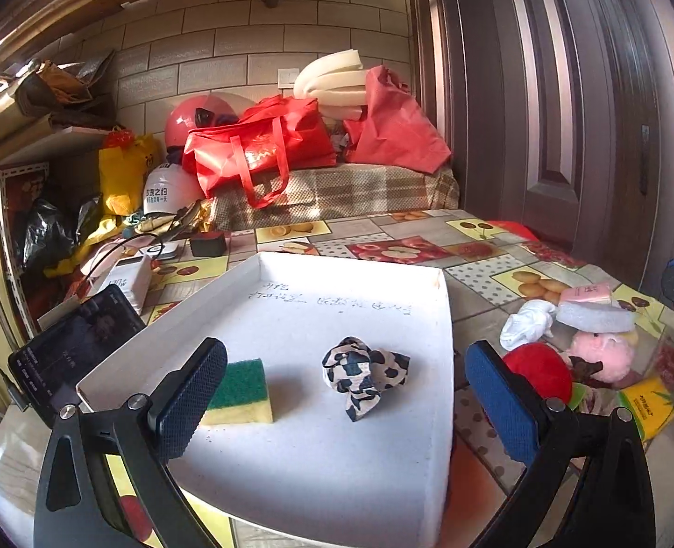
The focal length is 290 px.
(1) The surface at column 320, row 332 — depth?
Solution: 289 millimetres
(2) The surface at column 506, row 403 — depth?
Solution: 72 millimetres
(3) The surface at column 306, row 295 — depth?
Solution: 360 millimetres
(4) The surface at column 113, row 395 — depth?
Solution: 170 millimetres
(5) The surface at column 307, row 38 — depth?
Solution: 850 millimetres
